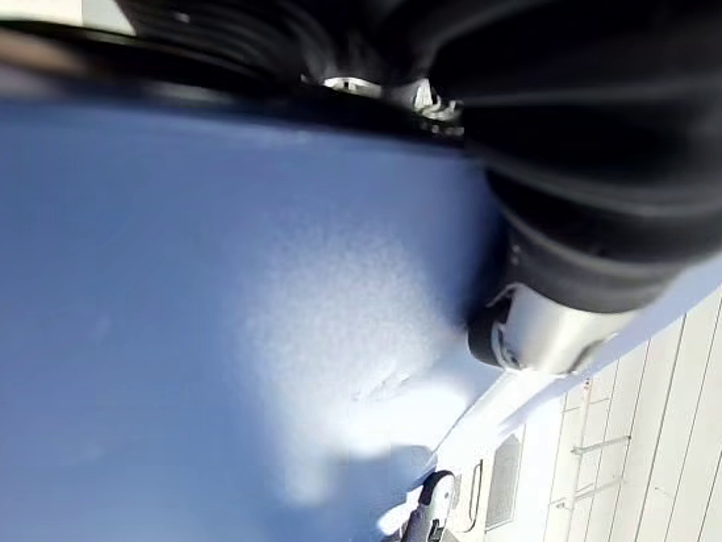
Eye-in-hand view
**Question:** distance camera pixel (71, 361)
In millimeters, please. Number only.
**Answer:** 65

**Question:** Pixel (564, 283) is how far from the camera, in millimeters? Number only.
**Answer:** 80

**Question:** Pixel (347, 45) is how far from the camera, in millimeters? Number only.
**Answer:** 72

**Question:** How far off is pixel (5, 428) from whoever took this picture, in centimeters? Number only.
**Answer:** 6.6

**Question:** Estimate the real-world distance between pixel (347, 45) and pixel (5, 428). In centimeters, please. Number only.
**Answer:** 8.9

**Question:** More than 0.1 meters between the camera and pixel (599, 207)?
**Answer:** no

